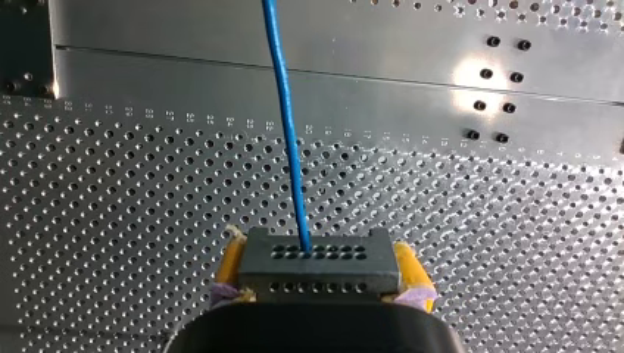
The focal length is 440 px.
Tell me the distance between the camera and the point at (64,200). 46.9 cm
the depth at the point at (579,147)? 45.8 cm
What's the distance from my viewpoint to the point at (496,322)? 52.4 cm
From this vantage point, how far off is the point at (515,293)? 51.1 cm
